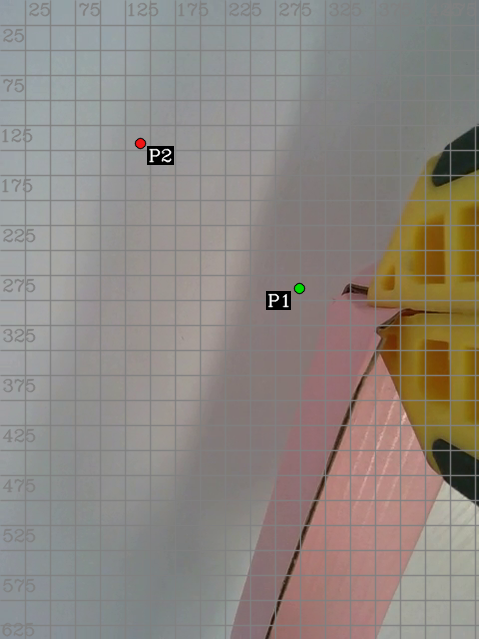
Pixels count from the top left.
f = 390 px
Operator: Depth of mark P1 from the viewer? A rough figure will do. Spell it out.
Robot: twenty-one centimetres
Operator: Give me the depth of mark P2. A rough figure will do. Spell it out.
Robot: twenty-three centimetres
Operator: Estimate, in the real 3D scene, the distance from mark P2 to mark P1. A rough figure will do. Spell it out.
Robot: thirteen centimetres
